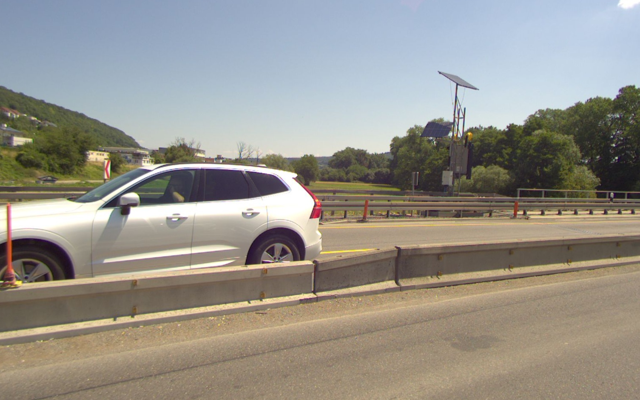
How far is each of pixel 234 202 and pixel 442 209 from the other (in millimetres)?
14506

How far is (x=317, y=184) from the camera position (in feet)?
20.6

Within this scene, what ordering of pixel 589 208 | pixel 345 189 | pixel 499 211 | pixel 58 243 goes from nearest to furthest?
1. pixel 58 243
2. pixel 345 189
3. pixel 499 211
4. pixel 589 208

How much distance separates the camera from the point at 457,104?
19.0m

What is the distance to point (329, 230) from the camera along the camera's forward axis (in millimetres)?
6134

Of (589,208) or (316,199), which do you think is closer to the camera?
(316,199)

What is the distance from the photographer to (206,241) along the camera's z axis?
520cm

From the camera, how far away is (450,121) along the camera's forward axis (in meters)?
19.1

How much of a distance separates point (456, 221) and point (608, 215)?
36.3 feet

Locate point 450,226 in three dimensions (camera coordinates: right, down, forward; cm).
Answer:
(417, 81, 1367)

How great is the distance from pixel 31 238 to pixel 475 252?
578 centimetres

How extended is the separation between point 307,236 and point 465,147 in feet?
48.9

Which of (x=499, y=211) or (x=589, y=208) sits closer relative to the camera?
(x=499, y=211)

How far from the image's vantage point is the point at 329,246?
622cm

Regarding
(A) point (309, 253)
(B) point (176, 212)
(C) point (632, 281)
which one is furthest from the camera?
(C) point (632, 281)

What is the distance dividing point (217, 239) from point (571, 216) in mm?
19780

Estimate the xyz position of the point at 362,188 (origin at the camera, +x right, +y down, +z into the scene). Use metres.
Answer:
(1.81, -0.47, 18.05)

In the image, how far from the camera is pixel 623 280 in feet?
22.2

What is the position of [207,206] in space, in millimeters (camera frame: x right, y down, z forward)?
(-1421, 78, 5220)

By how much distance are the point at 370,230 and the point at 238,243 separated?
6968 millimetres

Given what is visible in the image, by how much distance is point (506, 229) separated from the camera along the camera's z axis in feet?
43.9

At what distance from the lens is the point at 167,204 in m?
4.92

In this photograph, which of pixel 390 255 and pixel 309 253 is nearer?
pixel 390 255
